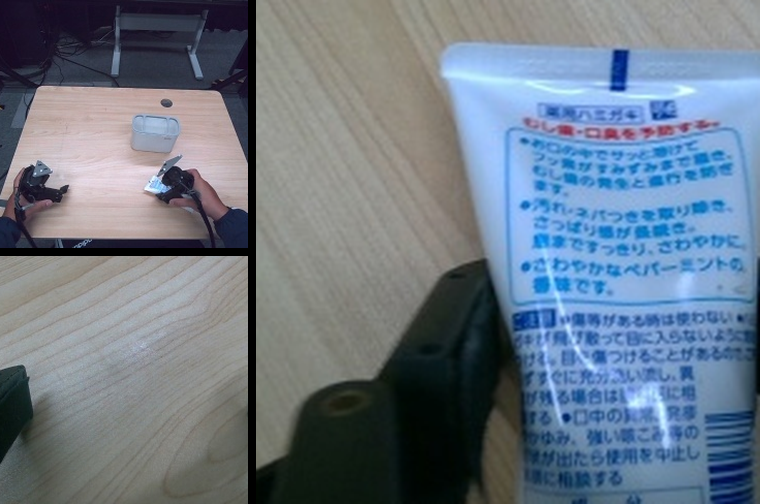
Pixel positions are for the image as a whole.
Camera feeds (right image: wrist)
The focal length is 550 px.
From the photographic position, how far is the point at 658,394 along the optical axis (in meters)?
0.074

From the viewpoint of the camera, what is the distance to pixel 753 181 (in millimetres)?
80

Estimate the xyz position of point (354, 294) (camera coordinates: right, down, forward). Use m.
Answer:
(-0.030, 0.009, 0.115)

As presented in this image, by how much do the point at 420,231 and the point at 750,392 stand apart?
0.070m

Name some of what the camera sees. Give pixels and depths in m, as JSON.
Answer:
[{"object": "tube", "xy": [633, 272], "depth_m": 0.077}]

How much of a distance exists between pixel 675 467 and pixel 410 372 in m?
0.038

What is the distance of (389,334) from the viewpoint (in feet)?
0.372

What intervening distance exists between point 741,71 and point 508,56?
0.037 m

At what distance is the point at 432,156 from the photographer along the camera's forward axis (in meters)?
0.115

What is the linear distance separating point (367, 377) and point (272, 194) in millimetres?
43

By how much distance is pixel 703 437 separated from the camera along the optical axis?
0.072m

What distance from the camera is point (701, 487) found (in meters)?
0.071

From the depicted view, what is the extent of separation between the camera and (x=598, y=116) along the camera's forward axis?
0.082 metres

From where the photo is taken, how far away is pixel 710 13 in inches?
4.34

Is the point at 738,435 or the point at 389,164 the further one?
the point at 389,164

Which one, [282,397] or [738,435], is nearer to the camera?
[738,435]

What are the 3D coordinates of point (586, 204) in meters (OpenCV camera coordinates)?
(0.012, -0.007, 0.080)
